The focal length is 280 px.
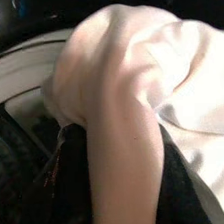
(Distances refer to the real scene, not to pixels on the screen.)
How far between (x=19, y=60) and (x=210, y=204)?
34.3cm

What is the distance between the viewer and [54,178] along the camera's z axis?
6.1cm

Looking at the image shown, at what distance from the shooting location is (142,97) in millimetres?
76

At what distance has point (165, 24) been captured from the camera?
3.94 inches

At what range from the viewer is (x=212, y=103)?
10.4 cm

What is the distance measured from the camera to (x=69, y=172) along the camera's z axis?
0.206 feet

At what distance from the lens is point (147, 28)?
9.6 centimetres

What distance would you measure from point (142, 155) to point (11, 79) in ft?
1.14

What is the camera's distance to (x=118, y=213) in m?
0.06

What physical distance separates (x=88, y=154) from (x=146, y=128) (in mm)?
15

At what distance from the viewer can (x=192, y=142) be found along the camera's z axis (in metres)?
0.10

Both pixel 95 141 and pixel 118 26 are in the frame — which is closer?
pixel 95 141

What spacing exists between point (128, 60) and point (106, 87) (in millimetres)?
16

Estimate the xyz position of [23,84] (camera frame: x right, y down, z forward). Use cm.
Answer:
(-12.7, -4.0, 38.5)

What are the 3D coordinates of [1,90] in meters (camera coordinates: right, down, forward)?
(-0.158, -0.031, 0.379)

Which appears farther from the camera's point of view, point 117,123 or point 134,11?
point 134,11

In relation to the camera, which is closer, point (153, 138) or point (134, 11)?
point (153, 138)

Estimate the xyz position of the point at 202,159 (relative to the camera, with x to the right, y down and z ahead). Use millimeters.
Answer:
(31, 16, 98)

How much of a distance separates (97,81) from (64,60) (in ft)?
0.07

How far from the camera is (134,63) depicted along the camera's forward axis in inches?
3.42

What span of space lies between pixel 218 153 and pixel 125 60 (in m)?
0.05
